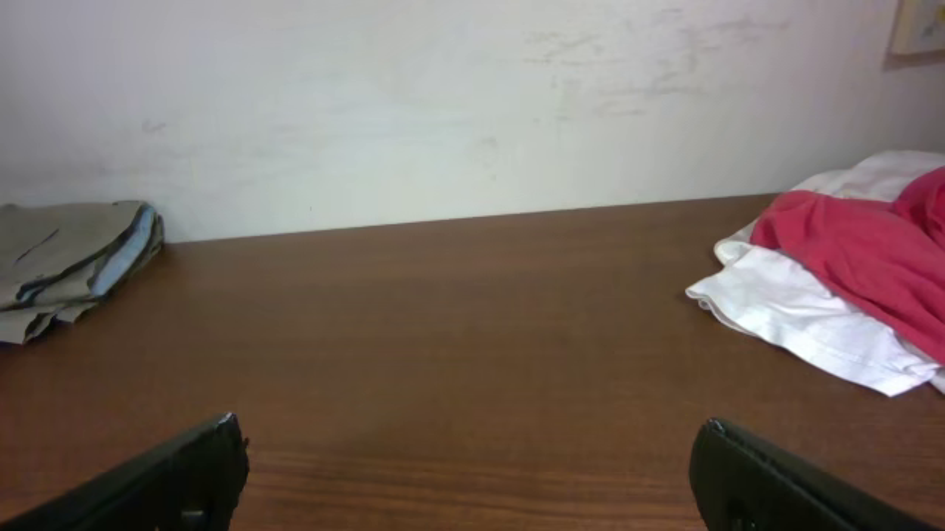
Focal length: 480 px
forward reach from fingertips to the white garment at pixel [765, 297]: 0.267 meters
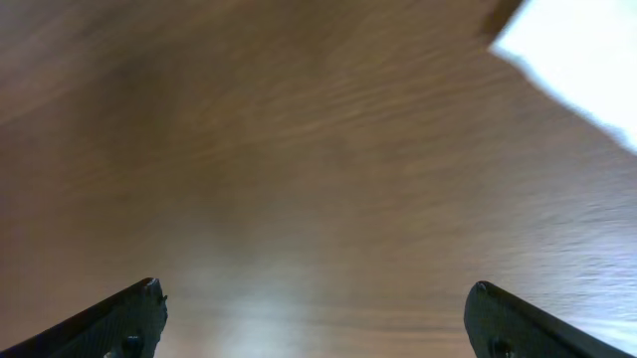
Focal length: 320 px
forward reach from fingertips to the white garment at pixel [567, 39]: 0.100 meters
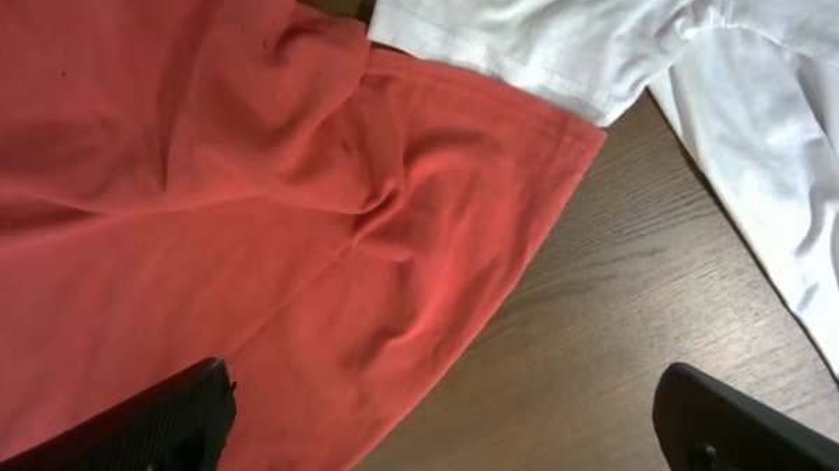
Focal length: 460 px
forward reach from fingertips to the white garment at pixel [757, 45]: 0.192 meters
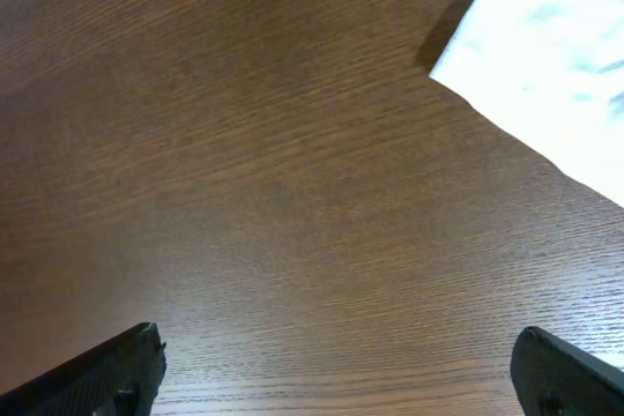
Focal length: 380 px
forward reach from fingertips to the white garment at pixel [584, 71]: 0.111 meters
